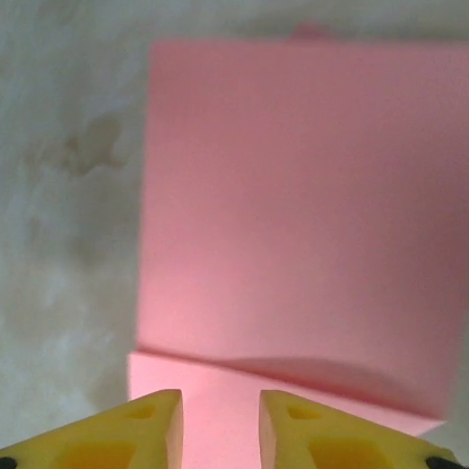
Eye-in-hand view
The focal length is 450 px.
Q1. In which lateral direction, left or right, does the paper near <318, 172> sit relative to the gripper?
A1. Right, I think.

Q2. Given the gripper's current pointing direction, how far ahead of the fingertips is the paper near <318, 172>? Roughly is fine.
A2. 6 centimetres forward.

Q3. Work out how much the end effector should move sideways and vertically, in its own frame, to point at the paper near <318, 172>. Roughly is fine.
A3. It's 3 centimetres right and 3 centimetres up.

